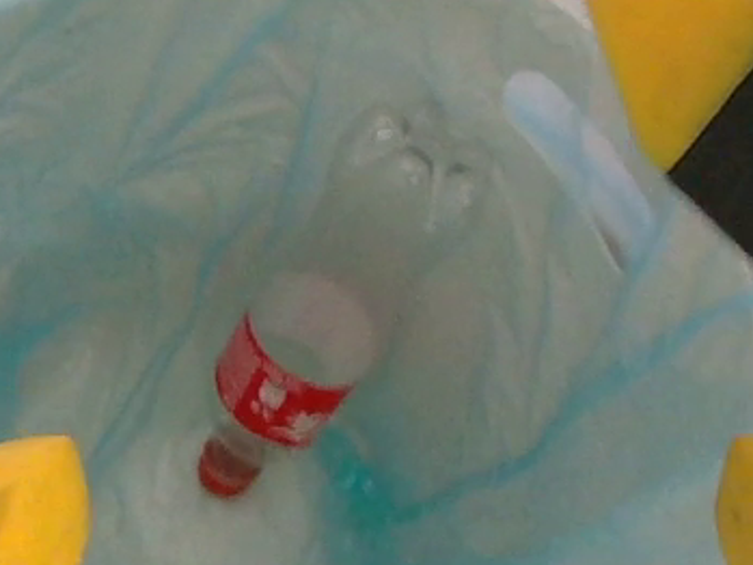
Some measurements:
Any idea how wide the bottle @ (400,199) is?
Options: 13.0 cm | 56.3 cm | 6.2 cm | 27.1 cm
6.2 cm
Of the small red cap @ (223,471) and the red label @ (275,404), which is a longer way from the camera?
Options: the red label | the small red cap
the small red cap
